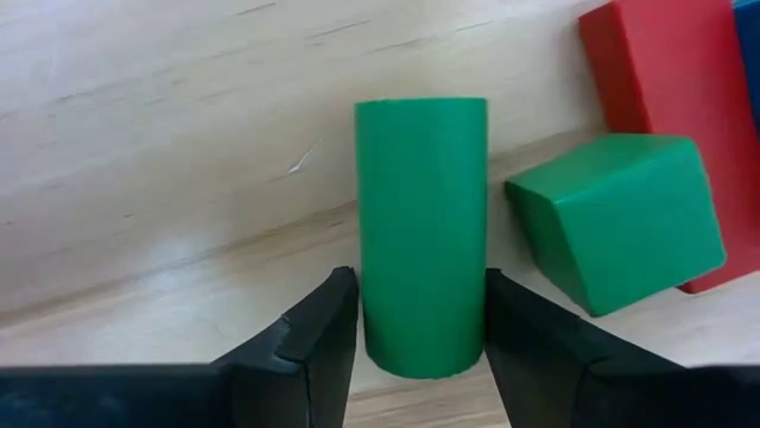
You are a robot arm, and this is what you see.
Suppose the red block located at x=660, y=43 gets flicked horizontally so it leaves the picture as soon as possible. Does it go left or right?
Right
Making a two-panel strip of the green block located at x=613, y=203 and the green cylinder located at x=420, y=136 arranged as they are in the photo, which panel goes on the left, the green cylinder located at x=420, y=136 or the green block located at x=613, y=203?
The green cylinder
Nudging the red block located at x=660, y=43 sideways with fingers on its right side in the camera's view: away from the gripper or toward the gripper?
Toward the gripper
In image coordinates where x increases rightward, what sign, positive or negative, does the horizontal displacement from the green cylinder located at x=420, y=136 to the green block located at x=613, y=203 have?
Positive
